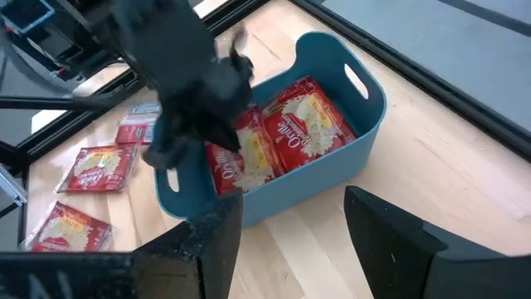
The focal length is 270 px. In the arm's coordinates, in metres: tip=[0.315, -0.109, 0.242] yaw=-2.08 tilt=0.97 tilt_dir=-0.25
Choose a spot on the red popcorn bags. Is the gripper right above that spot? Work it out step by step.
Red popcorn bags: at (282, 132)
Spot straight below the gripper: (349, 276)
Offset right in the picture ≈ -0.060 m
Offset up in the picture ≈ 0.184 m
Picture right, in the arm's axes = (cos(yaw), sin(yaw)) = (cos(-2.08), sin(-2.08)) = (-0.487, -0.873)
Picture up, in the arm's axes = (-sin(yaw), cos(yaw)) = (0.873, -0.487)
Move = offset right * picture right + offset up * picture up = -0.060 * (-0.487, -0.873) + 0.184 * (0.873, -0.487) = (0.190, -0.037) m
Target = tip + move = (0.315, -0.109) + (0.190, -0.037) = (0.505, -0.146) m
Length of the move = sqrt(0.190^2 + (-0.037)^2) = 0.194 m
Lined up (within 0.02 m)? 0.194 >= 0.02, so no
